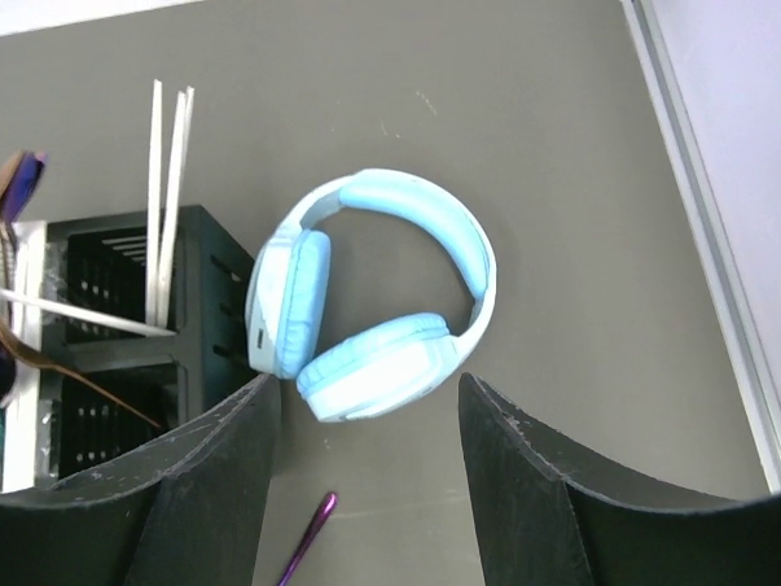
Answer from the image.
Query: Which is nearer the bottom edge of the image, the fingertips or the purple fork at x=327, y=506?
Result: the purple fork at x=327, y=506
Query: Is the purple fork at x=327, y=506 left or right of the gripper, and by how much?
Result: left by 0.04 metres
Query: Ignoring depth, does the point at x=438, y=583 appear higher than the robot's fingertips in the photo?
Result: no
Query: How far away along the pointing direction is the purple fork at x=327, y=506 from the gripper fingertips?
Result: approx. 0.07 metres
